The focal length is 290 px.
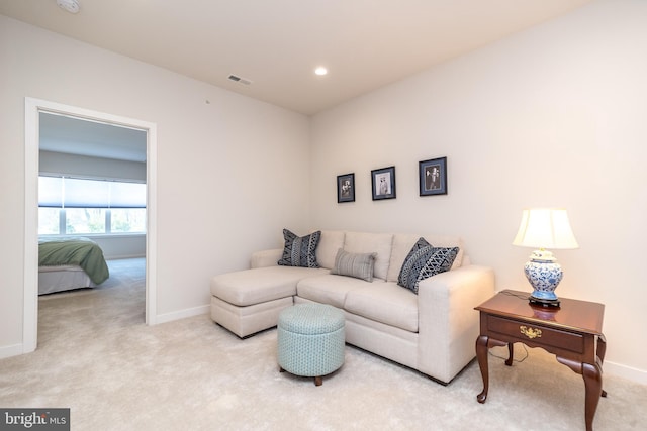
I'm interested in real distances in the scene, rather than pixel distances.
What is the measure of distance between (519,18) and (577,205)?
5.04 ft

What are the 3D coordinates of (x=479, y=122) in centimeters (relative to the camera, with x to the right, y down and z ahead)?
(147, -87, 273)

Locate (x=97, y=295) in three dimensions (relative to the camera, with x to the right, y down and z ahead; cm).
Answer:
(-329, 116, 423)

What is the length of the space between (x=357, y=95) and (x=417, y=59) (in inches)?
39.6

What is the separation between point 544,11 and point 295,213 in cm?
339

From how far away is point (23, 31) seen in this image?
2.39 meters

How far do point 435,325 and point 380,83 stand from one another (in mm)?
2735

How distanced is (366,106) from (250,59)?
1.52 metres

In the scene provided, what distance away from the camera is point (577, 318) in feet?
5.26

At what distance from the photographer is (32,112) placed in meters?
2.43

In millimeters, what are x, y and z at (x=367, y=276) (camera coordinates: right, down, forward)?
(436, 601, 2877)

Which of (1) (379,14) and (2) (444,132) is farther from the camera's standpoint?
(2) (444,132)

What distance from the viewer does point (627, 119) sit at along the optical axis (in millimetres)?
2016

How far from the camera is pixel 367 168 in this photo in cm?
371

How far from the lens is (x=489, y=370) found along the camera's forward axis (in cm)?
214

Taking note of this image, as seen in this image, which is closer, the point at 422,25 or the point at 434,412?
the point at 434,412

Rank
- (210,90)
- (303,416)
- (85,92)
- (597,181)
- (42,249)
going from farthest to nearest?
(42,249) → (210,90) → (85,92) → (597,181) → (303,416)

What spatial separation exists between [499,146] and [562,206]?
0.70 m

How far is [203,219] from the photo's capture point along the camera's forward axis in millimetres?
3432

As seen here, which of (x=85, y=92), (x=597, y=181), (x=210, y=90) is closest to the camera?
(x=597, y=181)

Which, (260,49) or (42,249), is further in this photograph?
(42,249)

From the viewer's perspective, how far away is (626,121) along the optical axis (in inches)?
79.5

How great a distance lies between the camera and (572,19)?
87.3 inches
